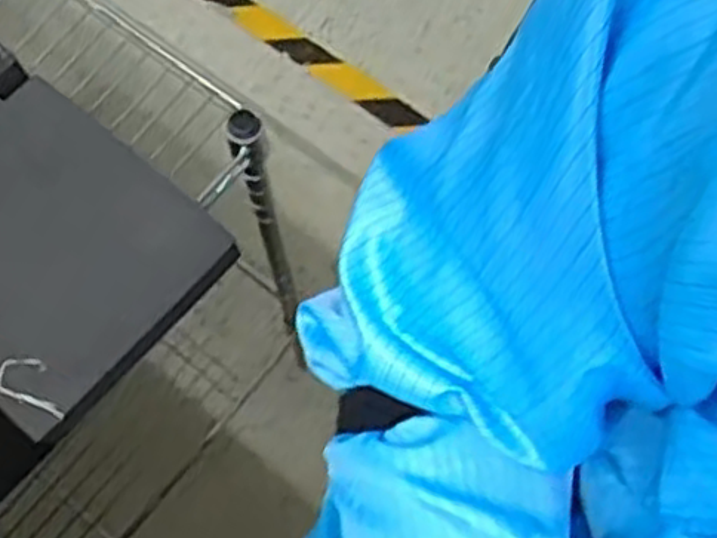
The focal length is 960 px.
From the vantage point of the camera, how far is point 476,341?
13.58 inches

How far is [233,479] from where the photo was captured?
1.092 metres

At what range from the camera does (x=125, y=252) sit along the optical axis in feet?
1.852

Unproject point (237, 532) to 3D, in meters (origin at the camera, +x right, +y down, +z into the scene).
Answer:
(-0.132, 0.286, 1.064)

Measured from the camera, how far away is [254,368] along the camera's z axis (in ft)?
3.685

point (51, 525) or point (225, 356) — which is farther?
point (225, 356)

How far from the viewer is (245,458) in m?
1.106

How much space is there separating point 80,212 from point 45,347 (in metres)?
0.081

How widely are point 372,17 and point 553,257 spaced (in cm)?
107.6

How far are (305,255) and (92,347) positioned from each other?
24.04 inches

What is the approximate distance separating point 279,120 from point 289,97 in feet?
0.123

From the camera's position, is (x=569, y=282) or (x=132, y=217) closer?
(x=569, y=282)

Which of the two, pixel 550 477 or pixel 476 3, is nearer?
pixel 550 477

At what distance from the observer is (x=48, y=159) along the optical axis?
1.889 feet

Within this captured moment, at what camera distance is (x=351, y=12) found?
130.2cm

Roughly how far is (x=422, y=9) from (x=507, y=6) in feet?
0.375

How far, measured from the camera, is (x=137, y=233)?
1.858 ft

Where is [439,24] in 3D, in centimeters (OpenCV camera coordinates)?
(11.1, -33.5, 130.6)

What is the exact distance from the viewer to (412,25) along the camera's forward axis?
1.305 metres

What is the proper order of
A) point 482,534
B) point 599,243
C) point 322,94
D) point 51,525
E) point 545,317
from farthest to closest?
point 322,94, point 51,525, point 482,534, point 545,317, point 599,243

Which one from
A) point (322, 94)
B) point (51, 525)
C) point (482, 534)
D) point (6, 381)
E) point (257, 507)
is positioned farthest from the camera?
point (322, 94)

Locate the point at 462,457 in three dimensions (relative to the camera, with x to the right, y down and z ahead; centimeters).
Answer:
(3.9, 7.0, 36.7)

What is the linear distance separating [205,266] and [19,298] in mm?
108
